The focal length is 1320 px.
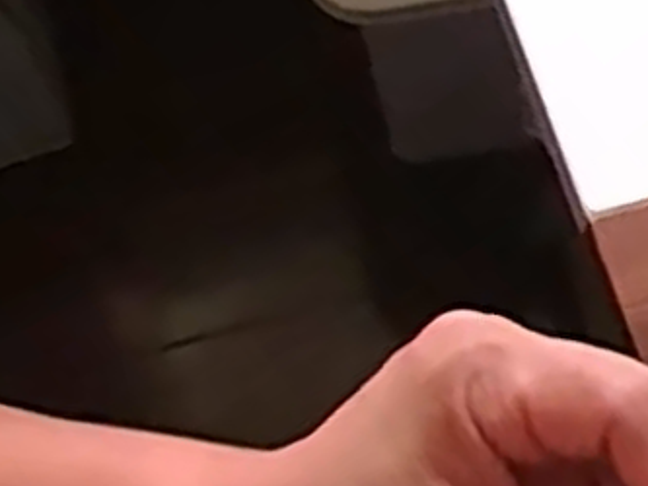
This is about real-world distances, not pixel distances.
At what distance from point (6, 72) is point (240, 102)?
366 mm

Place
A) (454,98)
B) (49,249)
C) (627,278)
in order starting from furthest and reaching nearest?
(49,249)
(454,98)
(627,278)

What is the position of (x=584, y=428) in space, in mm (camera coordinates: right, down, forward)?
(53, 38, 269)

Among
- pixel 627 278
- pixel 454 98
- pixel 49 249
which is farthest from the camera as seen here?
pixel 49 249

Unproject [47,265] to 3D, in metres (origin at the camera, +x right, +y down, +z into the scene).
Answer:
(-0.309, 0.024, 1.516)

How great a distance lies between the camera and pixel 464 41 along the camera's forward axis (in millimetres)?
1243

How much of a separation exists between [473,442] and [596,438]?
2.5cm

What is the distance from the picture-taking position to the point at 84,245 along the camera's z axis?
1498 mm

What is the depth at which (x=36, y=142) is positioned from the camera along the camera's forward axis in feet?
4.090

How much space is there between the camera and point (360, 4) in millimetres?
897

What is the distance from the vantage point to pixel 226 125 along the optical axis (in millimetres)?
1469

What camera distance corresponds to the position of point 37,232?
149.0 centimetres

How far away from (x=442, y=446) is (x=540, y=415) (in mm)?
22

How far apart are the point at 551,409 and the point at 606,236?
164mm

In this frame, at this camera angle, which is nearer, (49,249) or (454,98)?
(454,98)

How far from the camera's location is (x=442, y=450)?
0.908 feet

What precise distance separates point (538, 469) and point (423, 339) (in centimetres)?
3.7

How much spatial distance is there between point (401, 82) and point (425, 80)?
0.075 feet

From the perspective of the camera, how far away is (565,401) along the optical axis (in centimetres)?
26.9

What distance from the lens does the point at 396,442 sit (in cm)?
28.3

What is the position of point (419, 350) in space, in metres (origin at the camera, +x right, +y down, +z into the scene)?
(0.021, 0.023, 0.289)

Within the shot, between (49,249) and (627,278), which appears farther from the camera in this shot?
(49,249)
